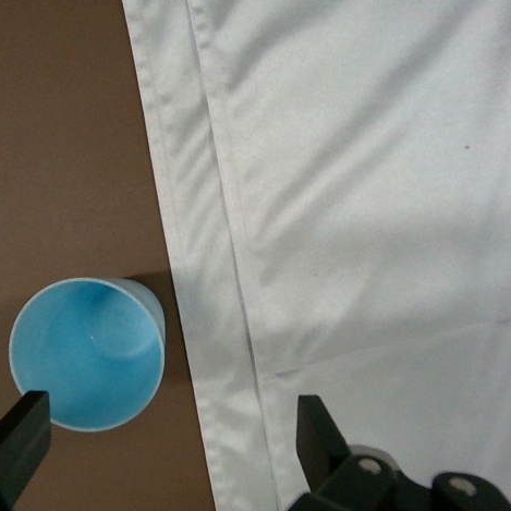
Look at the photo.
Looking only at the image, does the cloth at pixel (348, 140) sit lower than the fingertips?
no
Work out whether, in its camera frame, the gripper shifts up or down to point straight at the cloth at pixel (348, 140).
up
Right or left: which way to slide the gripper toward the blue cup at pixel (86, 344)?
left
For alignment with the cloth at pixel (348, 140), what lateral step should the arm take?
right by 10.6 centimetres
